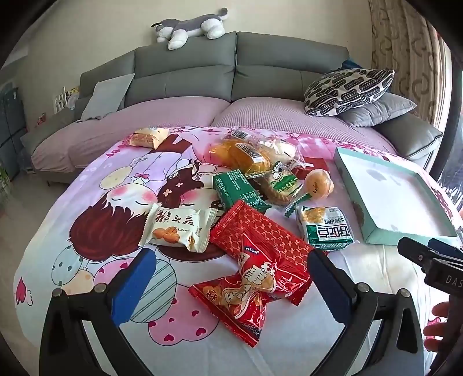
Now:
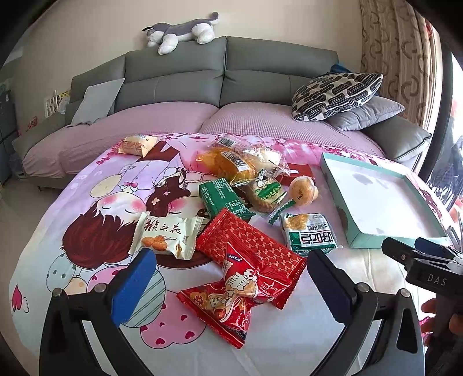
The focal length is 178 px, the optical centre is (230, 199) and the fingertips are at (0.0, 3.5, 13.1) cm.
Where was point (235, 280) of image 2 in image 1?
[252, 273]
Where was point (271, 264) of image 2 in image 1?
[288, 258]
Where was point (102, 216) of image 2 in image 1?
[111, 208]
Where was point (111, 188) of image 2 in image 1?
[122, 180]
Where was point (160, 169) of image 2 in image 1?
[172, 161]
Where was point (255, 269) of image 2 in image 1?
[273, 262]
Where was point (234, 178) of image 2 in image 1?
[249, 170]
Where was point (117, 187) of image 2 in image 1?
[127, 178]
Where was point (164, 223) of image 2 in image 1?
[176, 214]
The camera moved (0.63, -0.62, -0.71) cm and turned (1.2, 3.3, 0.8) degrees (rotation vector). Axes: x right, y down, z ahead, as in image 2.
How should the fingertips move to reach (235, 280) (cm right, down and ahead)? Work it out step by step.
Match in image 1: (252, 273)
Lens distortion: small
Without the rotation = (252, 273) rotated by (-1.2, -3.3, -0.8) degrees = (243, 277)
Parallax in x = 243 − 235 = 8 px, too small to triangulate
Estimated depth ≈ 12.7 cm
Right of the camera ≈ 0.4 cm
Down from the camera ≈ 6.2 cm
Offset = (right, down, depth) − fingertips = (0.4, 6.2, 12.7) − (0.0, 3.5, 13.1) = (0.4, 2.7, -0.4) cm
Is that point where the fingertips would close? no
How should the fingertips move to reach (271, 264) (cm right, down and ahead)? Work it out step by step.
Match in image 1: (288, 258)
Lens distortion: small
Without the rotation = (288, 258) rotated by (-1.2, -3.3, -0.8) degrees = (278, 260)
Parallax in x = 278 − 271 = 7 px, too small to triangulate
Estimated depth ≈ 16.7 cm
Right of the camera ≈ 4.1 cm
Down from the camera ≈ 6.5 cm
Offset = (right, down, depth) − fingertips = (4.1, 6.5, 16.7) − (0.0, 3.5, 13.1) = (4.1, 3.0, 3.6) cm
Is that point where the fingertips would close? no
